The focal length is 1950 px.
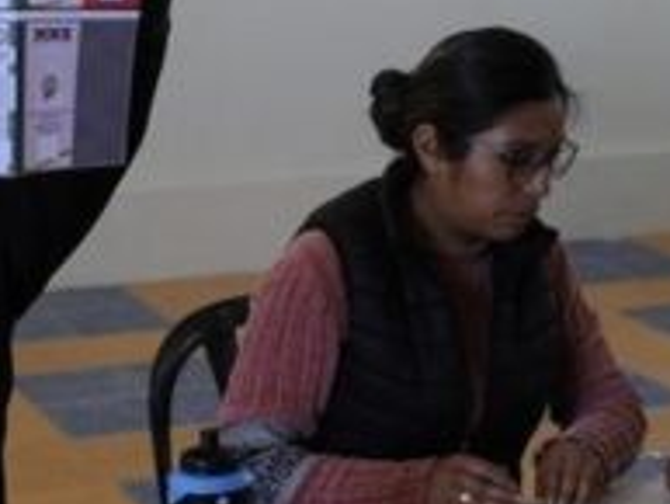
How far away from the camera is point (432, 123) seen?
2.34 m

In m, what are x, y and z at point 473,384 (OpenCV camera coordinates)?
(0.17, 0.16, 2.35)

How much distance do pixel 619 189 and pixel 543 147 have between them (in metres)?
4.81

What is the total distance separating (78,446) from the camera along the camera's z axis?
4.69m

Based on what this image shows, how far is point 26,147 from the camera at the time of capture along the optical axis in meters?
1.90

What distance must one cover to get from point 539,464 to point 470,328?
0.26 meters

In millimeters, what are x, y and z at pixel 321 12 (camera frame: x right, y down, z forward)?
(-44, -794, 6499)

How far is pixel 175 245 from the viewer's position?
6.38 metres

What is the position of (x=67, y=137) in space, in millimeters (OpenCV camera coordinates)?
(-260, -112, 1940)

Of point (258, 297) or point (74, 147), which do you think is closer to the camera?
point (74, 147)

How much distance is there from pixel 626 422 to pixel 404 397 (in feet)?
0.92

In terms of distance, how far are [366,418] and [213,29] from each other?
419 cm

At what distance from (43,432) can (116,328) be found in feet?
3.33

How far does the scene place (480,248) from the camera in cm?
237

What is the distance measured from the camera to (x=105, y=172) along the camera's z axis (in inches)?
83.4

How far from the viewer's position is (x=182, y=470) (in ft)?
5.71

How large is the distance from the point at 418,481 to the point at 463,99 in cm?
49

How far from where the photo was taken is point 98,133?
6.43 ft

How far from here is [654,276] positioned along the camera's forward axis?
21.3 ft
